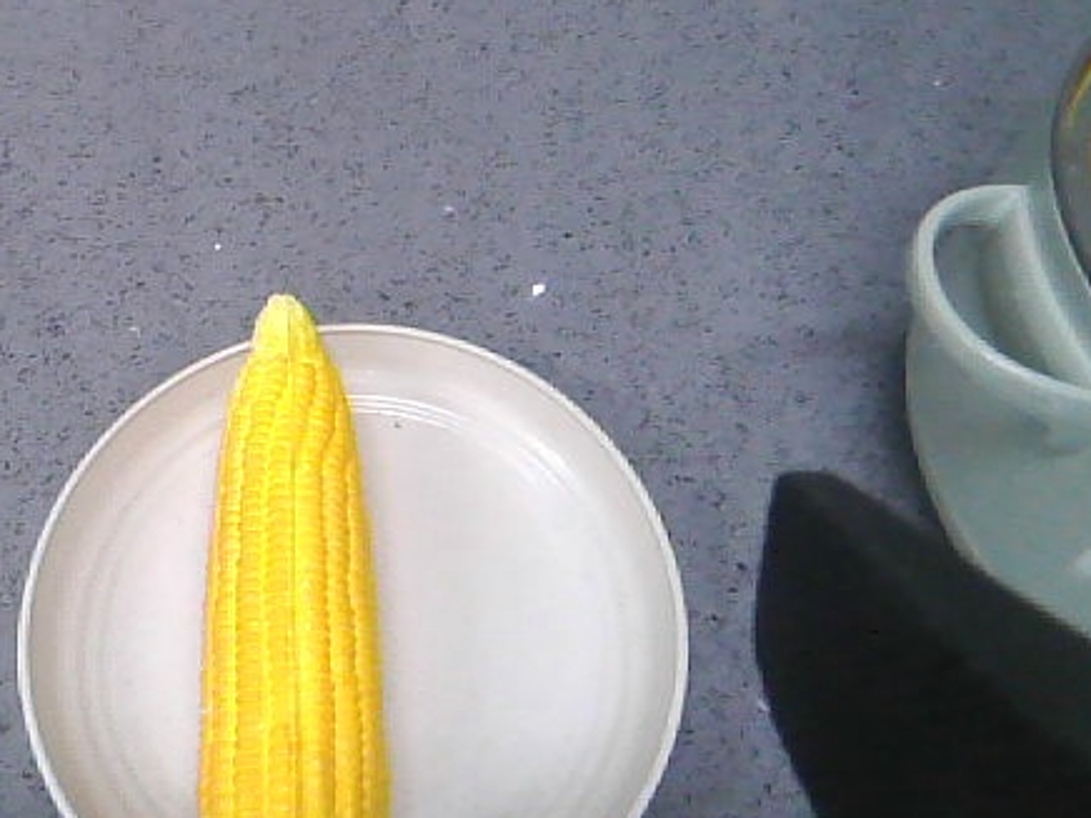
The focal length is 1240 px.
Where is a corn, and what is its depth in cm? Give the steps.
Pixel: (294, 741)
Edge pixels: (208, 602), (374, 602)
Span in the image = 374 - 208 = 166 px
Physical span: about 4.7 cm
Depth = focal length * physical span / span in the image = 1240 * 4.7 / 166 = 35.1 cm
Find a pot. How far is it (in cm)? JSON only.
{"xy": [1052, 386], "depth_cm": 30.6}
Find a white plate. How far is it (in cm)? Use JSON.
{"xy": [534, 621], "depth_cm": 38.7}
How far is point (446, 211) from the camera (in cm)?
50.5
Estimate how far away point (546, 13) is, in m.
0.58
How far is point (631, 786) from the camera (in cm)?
34.2
